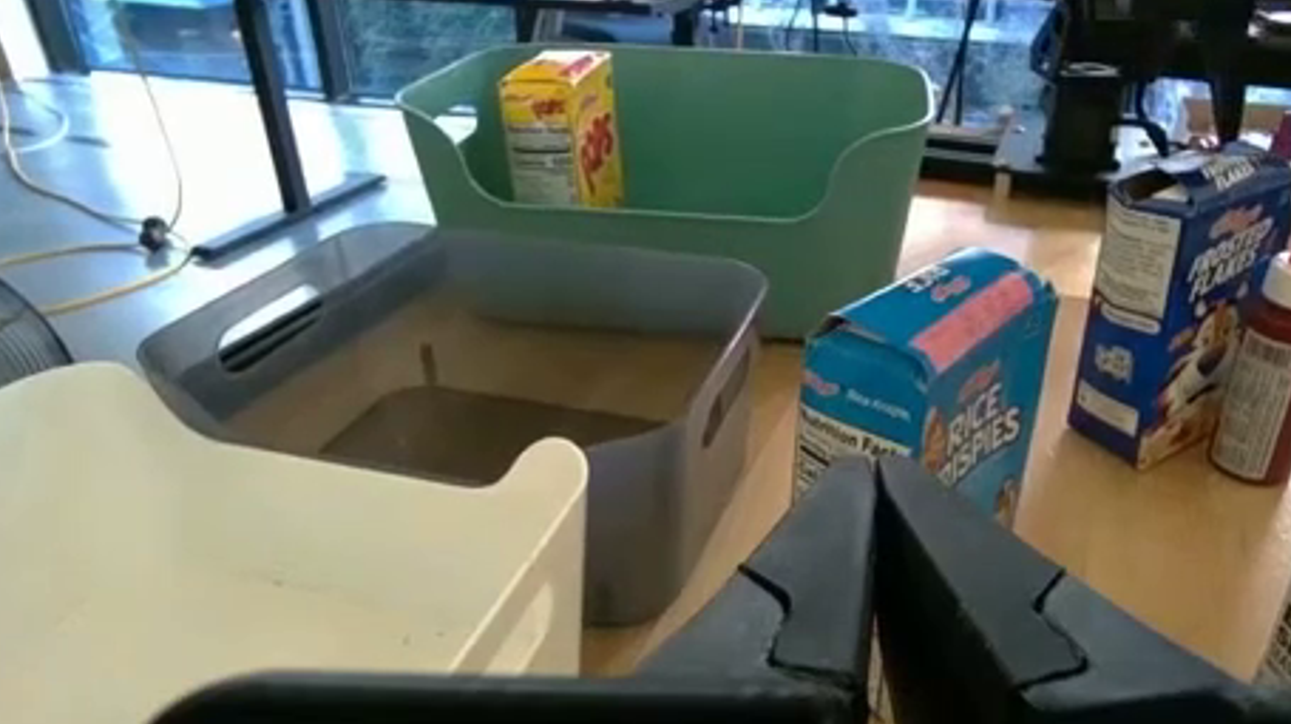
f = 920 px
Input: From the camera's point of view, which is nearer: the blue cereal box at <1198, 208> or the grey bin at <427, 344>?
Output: In the depth comparison of the blue cereal box at <1198, 208> and the grey bin at <427, 344>, the closer one is the blue cereal box.
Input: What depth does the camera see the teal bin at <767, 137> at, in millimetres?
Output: From the viewpoint of this photo, the teal bin at <767, 137> is 593 millimetres away.
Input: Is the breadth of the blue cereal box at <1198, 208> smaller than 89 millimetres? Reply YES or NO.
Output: YES
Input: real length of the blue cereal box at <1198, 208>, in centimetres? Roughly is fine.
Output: The true length of the blue cereal box at <1198, 208>, not its pixel size, is 13 centimetres.
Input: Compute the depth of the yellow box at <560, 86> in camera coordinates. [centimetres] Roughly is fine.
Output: Looking through the camera, the yellow box at <560, 86> is about 48 centimetres away.
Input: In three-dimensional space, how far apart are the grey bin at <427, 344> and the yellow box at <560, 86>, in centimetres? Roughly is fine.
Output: The direct distance between the grey bin at <427, 344> and the yellow box at <560, 86> works out to 15 centimetres.
